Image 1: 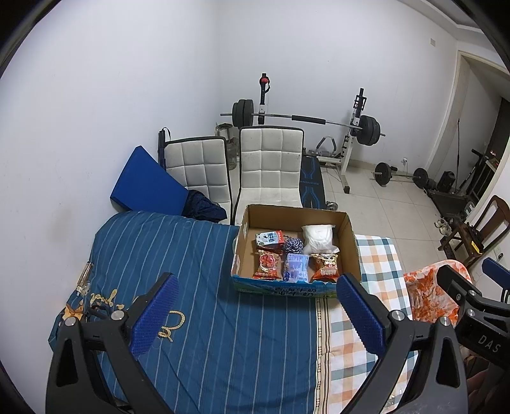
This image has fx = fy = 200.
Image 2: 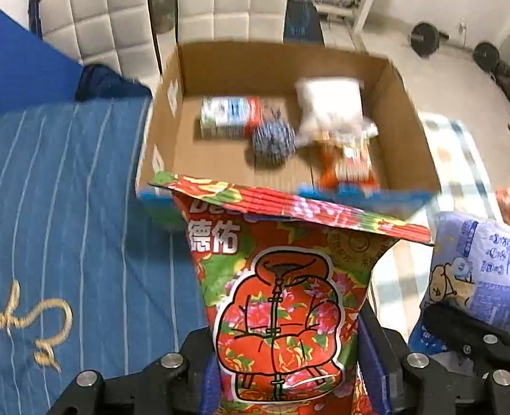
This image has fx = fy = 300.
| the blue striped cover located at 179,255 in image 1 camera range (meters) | 0.59 |
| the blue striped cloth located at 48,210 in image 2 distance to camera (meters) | 0.36 |
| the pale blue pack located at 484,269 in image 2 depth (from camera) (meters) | 0.10 |
